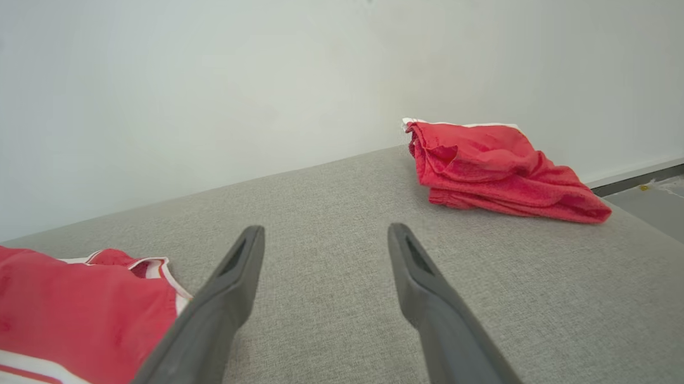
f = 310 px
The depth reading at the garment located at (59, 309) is 19 centimeters.
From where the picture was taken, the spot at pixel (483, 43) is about 61 centimeters away.
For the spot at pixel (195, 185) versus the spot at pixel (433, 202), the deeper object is the spot at pixel (195, 185).
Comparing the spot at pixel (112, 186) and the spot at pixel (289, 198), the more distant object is the spot at pixel (112, 186).
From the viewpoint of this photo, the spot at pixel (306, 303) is 22 centimeters away.
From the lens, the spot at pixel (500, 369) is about 6 centimeters away.
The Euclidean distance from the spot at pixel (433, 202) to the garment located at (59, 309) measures 30 centimeters.
